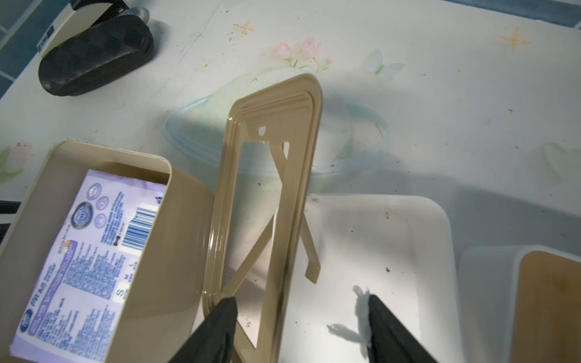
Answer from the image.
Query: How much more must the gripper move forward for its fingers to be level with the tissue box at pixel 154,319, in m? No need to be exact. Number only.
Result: 0.03
